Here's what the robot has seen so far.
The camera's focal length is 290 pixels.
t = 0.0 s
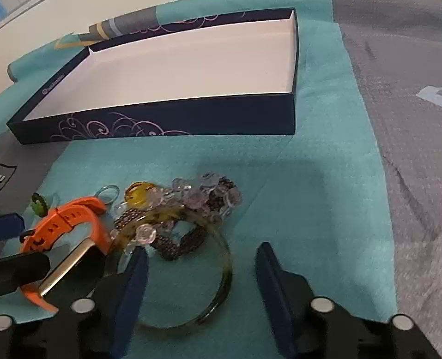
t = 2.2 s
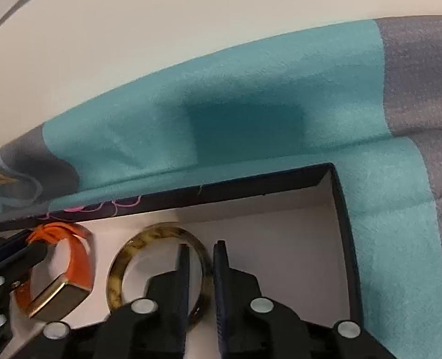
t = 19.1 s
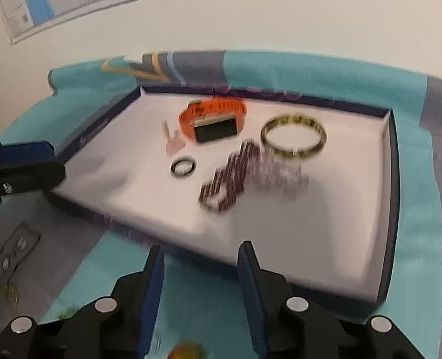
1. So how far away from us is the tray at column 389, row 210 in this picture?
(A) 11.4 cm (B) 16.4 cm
B
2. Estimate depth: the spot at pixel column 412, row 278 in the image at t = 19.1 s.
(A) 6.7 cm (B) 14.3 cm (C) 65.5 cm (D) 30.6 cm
B
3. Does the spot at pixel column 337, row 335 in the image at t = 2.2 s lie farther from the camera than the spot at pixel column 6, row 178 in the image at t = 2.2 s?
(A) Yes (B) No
B
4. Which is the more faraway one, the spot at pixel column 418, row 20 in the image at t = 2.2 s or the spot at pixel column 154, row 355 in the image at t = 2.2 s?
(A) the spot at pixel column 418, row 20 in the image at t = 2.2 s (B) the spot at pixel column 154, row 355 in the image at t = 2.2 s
A
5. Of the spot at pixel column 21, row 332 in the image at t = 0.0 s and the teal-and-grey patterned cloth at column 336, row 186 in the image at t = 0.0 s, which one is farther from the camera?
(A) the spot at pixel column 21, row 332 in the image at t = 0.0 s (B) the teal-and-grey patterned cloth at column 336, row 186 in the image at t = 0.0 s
B
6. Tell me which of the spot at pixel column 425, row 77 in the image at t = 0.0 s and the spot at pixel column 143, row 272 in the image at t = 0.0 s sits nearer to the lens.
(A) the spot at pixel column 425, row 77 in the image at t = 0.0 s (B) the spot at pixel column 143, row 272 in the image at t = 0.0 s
B
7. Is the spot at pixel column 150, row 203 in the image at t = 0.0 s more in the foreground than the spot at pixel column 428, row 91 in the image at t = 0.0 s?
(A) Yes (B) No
A
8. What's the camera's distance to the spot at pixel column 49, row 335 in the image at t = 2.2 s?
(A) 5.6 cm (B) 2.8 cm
A
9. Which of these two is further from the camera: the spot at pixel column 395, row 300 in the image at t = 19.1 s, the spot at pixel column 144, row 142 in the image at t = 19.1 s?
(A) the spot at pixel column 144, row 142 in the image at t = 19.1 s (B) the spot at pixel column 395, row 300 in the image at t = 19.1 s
A
